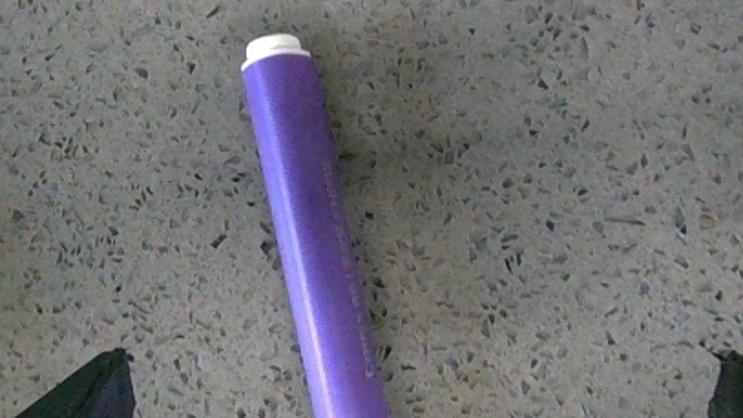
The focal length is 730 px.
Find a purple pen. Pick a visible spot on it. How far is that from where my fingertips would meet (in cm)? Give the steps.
Where the fingertips would meet: pixel (413, 382), depth ~ 10.2 cm
Purple pen: pixel (298, 154), depth ~ 14.9 cm
Ahead = object depth - fingertip depth = 14.9 - 10.2 = 4.7 cm
Right of the fingertips ~ -1.9 cm
Down from the fingertips ~ -3.7 cm
Total distance = sqrt(ahead**2 + right**2 + down**2) = sqrt(4.7**2 + (-1.9)**2 + (-3.7)**2) = 6.3 cm
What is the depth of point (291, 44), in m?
0.152
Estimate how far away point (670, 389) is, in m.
0.151
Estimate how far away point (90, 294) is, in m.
0.164
